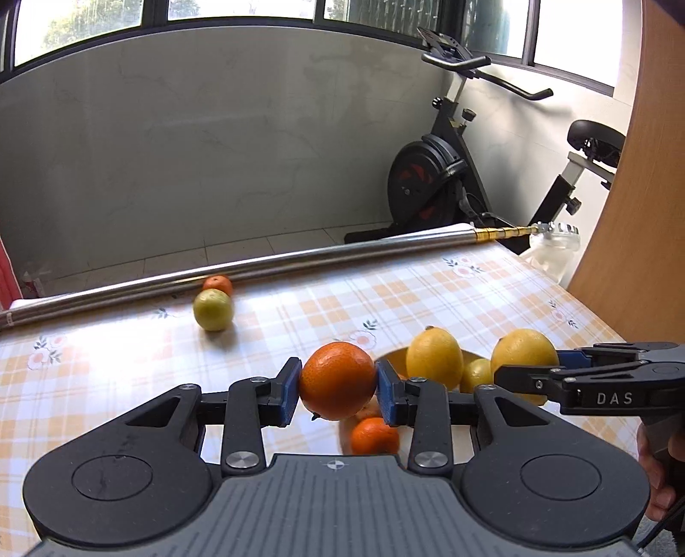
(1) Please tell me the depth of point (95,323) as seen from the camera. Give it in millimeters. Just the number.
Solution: 325
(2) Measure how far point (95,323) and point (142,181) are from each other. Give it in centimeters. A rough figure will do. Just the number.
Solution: 104
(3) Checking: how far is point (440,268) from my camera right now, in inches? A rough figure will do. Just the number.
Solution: 20
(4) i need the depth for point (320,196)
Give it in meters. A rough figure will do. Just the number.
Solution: 1.51
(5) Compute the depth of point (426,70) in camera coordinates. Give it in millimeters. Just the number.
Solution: 1295
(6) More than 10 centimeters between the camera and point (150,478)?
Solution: no
